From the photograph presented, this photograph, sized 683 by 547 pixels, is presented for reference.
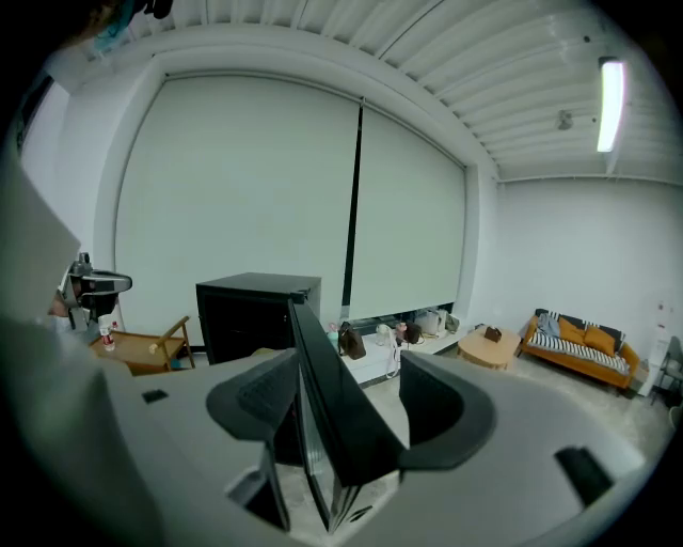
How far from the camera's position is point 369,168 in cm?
119.8

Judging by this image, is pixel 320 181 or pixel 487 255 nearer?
pixel 320 181

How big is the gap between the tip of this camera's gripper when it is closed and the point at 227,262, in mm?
1084

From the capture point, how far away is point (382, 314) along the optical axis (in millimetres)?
1469

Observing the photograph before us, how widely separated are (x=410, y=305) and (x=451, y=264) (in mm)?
885

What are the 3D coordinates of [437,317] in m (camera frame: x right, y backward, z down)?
(0.970, -1.528, 0.466)

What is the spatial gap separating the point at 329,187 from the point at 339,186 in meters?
0.09

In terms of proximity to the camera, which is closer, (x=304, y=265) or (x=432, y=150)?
(x=304, y=265)

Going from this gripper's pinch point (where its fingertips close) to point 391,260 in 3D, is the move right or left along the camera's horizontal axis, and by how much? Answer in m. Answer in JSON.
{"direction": "right", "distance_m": 0.425}

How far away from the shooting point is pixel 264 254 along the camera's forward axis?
99.1 cm

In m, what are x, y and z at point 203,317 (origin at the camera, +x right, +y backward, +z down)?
(-0.474, -0.428, 0.149)

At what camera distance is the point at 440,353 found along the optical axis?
69.79 inches

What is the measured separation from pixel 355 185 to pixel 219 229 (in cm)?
102.7

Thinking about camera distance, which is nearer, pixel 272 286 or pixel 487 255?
pixel 272 286

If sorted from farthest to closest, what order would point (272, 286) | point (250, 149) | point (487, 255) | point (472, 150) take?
point (487, 255) → point (472, 150) → point (250, 149) → point (272, 286)

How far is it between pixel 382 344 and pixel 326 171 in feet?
5.01

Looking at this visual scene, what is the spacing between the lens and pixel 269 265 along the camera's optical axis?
101.7 centimetres

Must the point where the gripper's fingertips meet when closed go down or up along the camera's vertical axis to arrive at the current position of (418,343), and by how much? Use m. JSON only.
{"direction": "down", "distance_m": 0.636}

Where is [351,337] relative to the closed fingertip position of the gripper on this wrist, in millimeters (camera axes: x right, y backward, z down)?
(61, -1097, 442)

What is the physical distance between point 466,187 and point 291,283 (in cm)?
266.3

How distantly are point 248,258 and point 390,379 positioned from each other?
1.65m

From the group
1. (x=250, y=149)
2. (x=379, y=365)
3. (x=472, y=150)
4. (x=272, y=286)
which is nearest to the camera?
(x=272, y=286)

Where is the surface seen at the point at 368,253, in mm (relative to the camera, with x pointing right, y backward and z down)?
(197, -1302, -161)

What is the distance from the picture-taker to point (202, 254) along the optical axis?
2.663 feet

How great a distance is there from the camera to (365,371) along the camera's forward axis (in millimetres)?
1249

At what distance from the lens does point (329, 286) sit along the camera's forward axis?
1230 mm

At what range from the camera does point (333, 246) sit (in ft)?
3.92
